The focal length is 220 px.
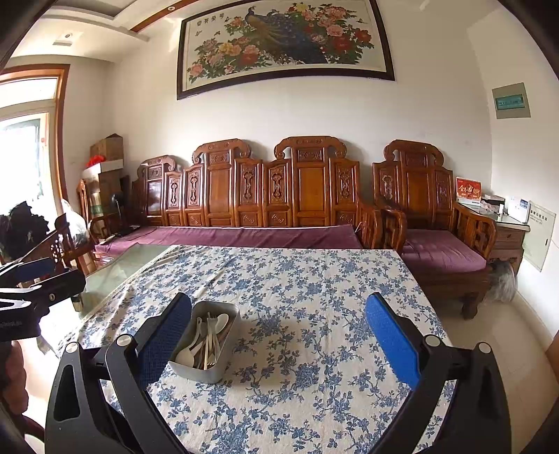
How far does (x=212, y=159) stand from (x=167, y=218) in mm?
676

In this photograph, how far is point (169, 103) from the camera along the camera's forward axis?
4.984 feet

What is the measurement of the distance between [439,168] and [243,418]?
1.813 m

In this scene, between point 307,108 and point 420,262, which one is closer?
point 420,262

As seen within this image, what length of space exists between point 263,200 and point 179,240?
67.3 cm

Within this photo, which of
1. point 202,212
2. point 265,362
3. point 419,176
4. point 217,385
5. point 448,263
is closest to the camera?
point 217,385

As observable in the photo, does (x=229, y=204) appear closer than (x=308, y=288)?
No

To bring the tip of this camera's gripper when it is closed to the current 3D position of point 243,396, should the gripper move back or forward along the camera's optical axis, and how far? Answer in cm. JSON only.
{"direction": "forward", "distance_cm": 18.6}

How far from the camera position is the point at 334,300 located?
579mm

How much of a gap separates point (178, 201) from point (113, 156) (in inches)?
39.61

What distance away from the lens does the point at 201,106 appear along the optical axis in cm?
149.5

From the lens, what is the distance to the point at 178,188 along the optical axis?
1.699 metres

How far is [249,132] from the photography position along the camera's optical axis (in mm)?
1519

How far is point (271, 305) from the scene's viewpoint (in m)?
0.576

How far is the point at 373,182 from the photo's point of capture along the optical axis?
1455mm

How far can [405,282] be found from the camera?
2.011ft

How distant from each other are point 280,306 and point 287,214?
1025 millimetres

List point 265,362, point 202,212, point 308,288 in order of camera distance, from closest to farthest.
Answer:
point 265,362
point 308,288
point 202,212

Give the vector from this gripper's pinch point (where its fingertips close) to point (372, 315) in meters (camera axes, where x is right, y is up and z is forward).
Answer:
(0.050, -0.006, -0.027)

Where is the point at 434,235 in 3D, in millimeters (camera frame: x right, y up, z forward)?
(1041, 0, 1159)

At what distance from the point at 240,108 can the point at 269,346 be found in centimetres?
163.3

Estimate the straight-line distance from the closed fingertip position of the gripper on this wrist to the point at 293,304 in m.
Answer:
0.477

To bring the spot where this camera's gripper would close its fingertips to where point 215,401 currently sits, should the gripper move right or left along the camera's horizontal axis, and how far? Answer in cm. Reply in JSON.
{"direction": "left", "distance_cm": 11.9}

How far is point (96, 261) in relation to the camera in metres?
1.401

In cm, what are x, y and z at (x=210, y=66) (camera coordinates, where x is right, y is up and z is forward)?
(-57.3, 143.5, 133.2)

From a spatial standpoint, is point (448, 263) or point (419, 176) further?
point (419, 176)

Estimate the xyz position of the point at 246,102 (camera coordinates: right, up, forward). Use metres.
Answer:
(-0.245, 1.039, 1.434)
